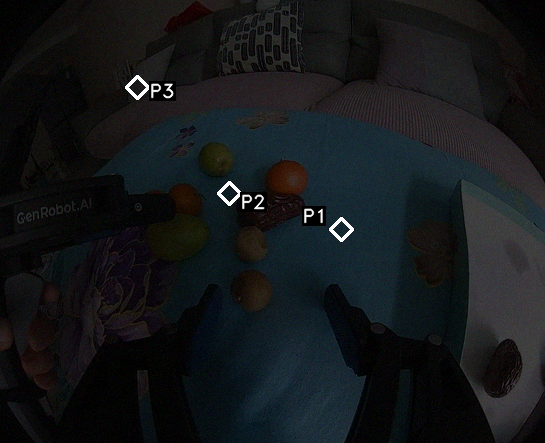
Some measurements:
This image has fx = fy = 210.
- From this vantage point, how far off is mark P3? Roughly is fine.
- Seen from the camera, mark P3 lies at a depth of 36 inches.
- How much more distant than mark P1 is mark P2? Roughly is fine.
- The depth gap between mark P1 and the farther mark P2 is 2 inches.
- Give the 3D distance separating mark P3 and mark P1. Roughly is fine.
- As the crow flies, mark P3 to mark P1 is 61 inches.
